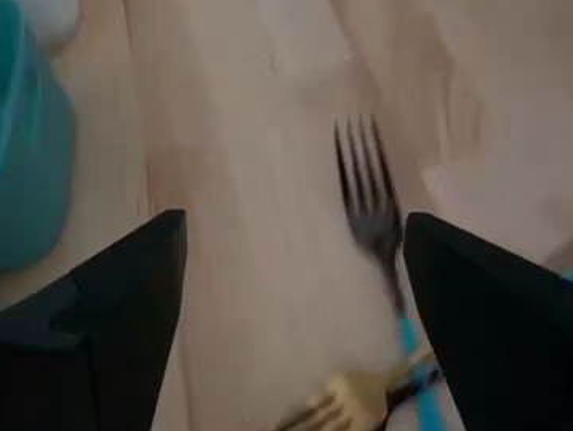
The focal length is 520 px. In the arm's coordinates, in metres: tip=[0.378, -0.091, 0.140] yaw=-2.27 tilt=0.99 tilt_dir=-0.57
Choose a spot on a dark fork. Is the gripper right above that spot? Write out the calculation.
Dark fork: pixel (368, 205)
Going straight down, the gripper lands at: (345, 382)
Error right in the image ≈ 0.019 m
Error up in the image ≈ 0.079 m
Image right, in the arm's axes = (cos(yaw), sin(yaw)) = (cos(-2.27), sin(-2.27)) = (-0.644, -0.765)
Image up, in the arm's axes = (-sin(yaw), cos(yaw)) = (0.765, -0.644)
Move = error right × image right + error up × image up = 0.019 × (-0.644, -0.765) + 0.079 × (0.765, -0.644) = (0.048, -0.065) m
Target = tip + move = (0.378, -0.091) + (0.048, -0.065) = (0.426, -0.156) m
Distance to move = √(0.048² + (-0.065)²) = 0.081 m
Lined up (within 0.02 m)? 0.081 ≥ 0.02, so no
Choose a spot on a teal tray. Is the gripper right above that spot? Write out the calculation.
Teal tray: pixel (16, 162)
Going straight down, the gripper lands at: (345, 382)
Error right in the image ≈ -0.129 m
Error up in the image ≈ 0.079 m
Image right, in the arm's axes = (cos(yaw), sin(yaw)) = (cos(-2.27), sin(-2.27)) = (-0.644, -0.765)
Image up, in the arm's axes = (-sin(yaw), cos(yaw)) = (0.765, -0.644)
Move = error right × image right + error up × image up = -0.129 × (-0.644, -0.765) + 0.079 × (0.765, -0.644) = (0.144, 0.048) m
Target = tip + move = (0.378, -0.091) + (0.144, 0.048) = (0.522, -0.043) m
Distance to move = √(0.144² + 0.048²) = 0.152 m
Lined up (within 0.02 m)? 0.152 ≥ 0.02, so no
